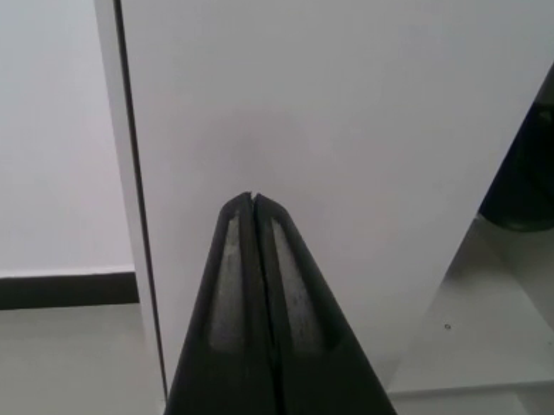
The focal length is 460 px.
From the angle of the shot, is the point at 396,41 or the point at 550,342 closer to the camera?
the point at 396,41

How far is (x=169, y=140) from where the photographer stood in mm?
260

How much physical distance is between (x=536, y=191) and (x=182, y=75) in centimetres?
38.8

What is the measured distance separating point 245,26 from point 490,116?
16.8cm

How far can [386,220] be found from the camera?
1.131 ft

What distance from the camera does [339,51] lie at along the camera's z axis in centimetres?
25.3

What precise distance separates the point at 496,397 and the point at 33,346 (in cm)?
71.8

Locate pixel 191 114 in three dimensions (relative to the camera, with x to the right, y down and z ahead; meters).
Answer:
(-0.047, -0.051, 0.254)

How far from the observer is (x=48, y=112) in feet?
1.795

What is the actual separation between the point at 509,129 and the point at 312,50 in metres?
0.149

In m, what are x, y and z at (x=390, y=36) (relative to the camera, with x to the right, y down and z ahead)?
(0.058, -0.089, 0.255)

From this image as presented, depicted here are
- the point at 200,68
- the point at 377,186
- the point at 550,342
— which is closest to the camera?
the point at 200,68

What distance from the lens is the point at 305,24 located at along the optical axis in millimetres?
239

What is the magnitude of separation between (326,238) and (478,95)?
130 millimetres

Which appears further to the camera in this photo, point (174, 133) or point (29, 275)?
point (29, 275)

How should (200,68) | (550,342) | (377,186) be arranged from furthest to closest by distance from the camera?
(550,342) → (377,186) → (200,68)

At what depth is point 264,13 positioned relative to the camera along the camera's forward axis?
23.0cm

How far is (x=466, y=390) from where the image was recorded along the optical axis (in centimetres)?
58.6

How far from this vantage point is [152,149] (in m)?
0.261

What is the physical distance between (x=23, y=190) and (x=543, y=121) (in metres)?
0.651

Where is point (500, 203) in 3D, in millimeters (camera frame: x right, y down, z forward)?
(207, -3, 463)

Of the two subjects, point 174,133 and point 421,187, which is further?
point 421,187

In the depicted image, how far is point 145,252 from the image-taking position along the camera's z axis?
0.306 m
